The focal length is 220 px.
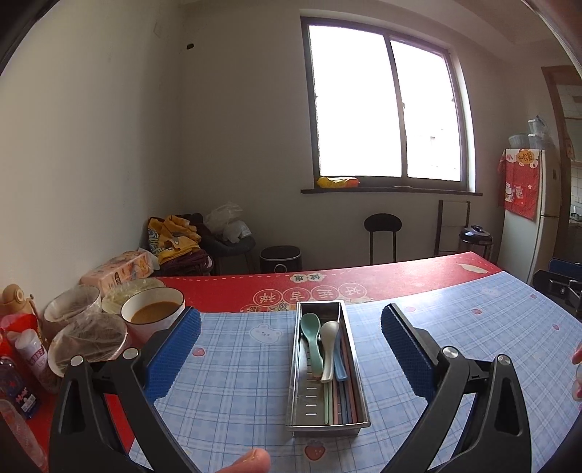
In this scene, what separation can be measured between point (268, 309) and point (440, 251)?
5.158ft

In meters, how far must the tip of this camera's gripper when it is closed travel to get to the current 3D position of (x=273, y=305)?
0.40

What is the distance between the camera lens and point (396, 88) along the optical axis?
49.51 inches

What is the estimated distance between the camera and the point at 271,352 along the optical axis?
36.3cm

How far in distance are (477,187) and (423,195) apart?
2.174 feet

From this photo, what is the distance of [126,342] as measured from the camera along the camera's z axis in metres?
0.28

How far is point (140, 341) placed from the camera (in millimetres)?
356

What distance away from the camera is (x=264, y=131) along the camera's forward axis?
4.015ft

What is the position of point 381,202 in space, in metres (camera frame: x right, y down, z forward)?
(0.602, -0.256, 1.360)

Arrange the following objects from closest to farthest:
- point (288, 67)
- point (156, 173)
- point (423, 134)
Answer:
point (156, 173), point (288, 67), point (423, 134)

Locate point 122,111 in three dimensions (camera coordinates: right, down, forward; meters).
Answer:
(-0.707, -0.550, 0.625)

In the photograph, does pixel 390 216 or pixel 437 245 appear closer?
pixel 390 216

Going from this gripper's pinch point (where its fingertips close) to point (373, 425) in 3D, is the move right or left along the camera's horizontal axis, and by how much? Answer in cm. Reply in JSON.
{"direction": "right", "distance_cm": 10.9}

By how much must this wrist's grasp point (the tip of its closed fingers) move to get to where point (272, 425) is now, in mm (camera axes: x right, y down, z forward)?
(-22, 203, 89)

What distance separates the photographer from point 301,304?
44.4 centimetres

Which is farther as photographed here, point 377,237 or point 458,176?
point 458,176

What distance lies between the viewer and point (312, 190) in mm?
1312

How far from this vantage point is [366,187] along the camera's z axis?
132.7cm

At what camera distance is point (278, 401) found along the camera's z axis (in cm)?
25.9

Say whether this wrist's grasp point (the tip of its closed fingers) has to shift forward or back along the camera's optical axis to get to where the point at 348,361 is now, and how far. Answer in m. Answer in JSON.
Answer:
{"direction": "forward", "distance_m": 0.174}

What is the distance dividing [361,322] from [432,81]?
205.2 cm

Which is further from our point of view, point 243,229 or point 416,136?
point 416,136

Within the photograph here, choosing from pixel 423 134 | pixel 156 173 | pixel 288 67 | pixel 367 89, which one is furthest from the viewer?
pixel 423 134

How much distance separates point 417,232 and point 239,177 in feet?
4.17

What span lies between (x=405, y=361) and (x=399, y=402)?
0.25 meters

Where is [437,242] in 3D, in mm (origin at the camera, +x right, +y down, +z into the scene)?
(1130, 1, 1448)

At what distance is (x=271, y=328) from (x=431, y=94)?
2.05 m
